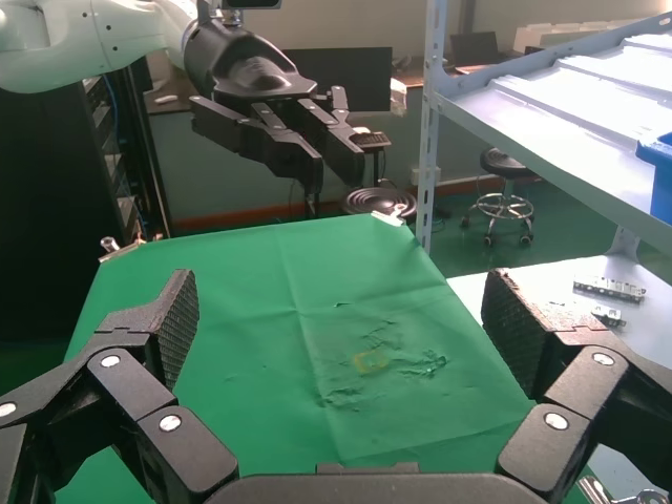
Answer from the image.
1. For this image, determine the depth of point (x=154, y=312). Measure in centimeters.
Roughly 12.0 centimeters from the viewpoint.
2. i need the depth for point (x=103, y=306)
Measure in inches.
Point (x=103, y=306) sits about 27.9 inches away.
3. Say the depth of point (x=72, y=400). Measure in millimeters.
Around 93 millimeters.
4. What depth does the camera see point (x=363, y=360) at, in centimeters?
Roughly 60.4 centimeters from the viewpoint.
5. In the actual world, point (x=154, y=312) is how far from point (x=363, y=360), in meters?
About 0.507 meters, straight-line.
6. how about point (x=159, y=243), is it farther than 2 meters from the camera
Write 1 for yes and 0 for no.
0
